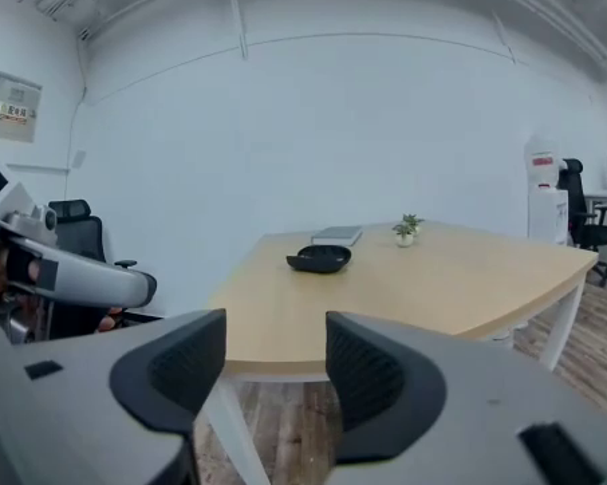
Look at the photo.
Q: Determine the additional camera distance of the spot at pixel <174, 140> over the case at <319, 261>. I need it in centimeters. Roughly is fine.
A: 64 centimetres
Q: Estimate the distance from the camera to the spot at pixel <97, 165>. I need it in centimeters. Roughly is fine.
A: 117 centimetres
Q: Range to the spot at pixel <345, 86> in centimeters? Roughly is fine.
A: 114 centimetres
